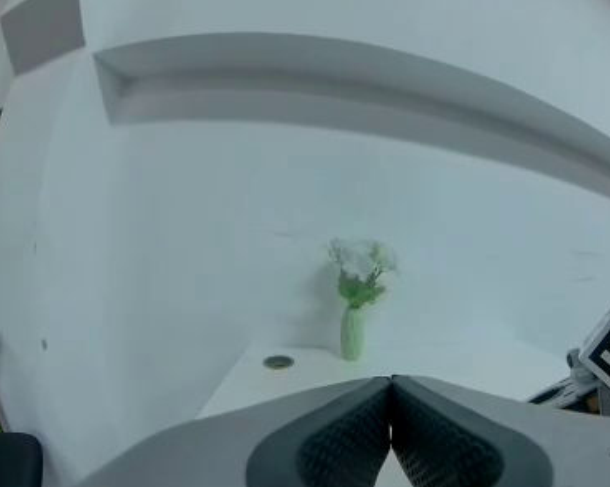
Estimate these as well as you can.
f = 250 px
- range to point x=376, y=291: 53.6 centimeters.
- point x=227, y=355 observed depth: 68.1 centimeters.
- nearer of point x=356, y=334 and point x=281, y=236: Point x=356, y=334.
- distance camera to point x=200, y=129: 66.7 centimeters.
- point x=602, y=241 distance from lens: 52.0 centimeters.
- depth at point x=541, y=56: 41.2 centimeters.
